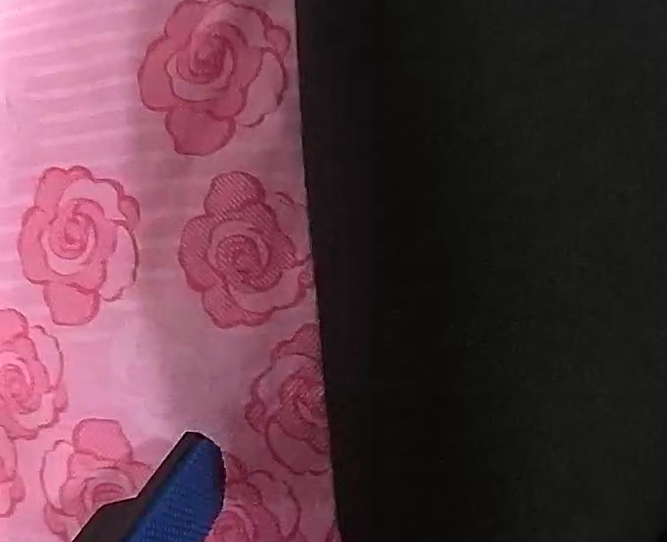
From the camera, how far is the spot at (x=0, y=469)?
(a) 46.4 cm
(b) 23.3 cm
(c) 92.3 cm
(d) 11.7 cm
d
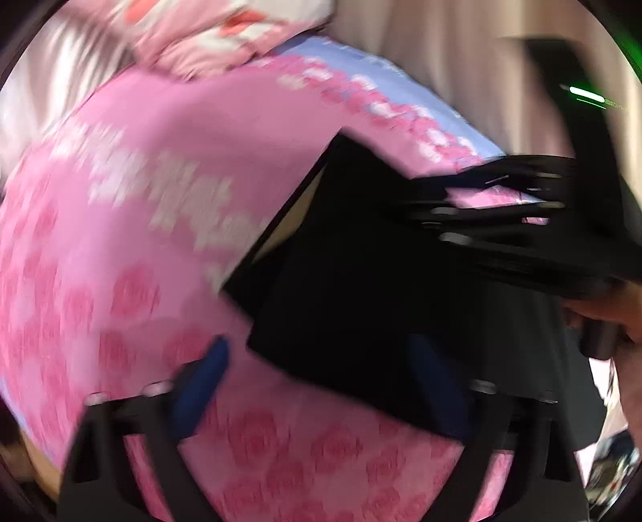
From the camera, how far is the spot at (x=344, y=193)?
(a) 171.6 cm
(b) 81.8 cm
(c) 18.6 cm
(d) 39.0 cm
c
